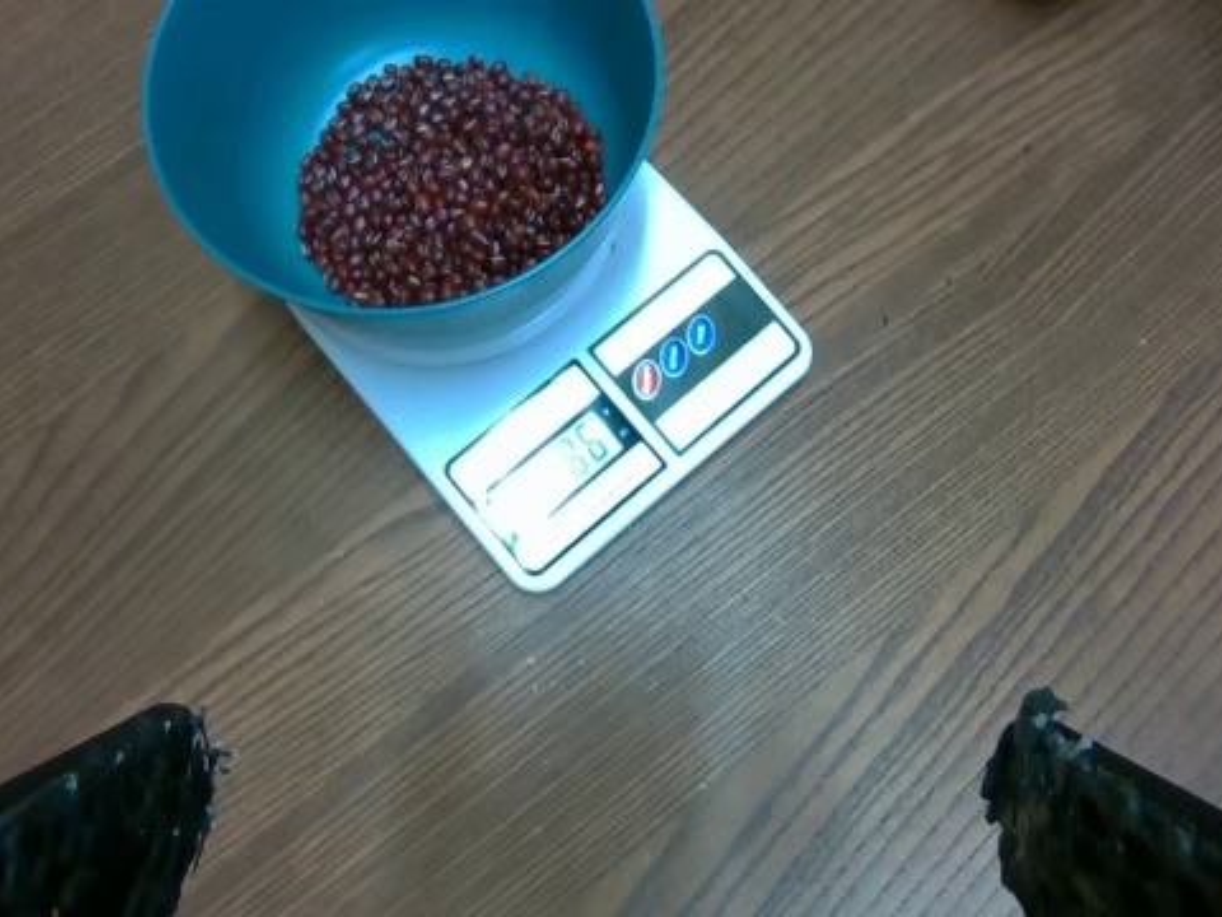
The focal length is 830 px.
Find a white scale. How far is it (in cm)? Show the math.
Position in the image: (553, 416)
Edges: (413, 457), (702, 219)
Apparent size = sqrt((702 - 413)**2 + (457 - 219)**2) = 374 px
True size ~ 15.2 cm
Distance from the camera = focal length * true size / apparent size = 830 * 15.2 / 374 = 33.7 cm
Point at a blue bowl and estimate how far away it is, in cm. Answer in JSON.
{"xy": [255, 67], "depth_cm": 30.5}
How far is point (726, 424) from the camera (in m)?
0.33
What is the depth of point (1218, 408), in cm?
34.2
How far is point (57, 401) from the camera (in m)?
0.35
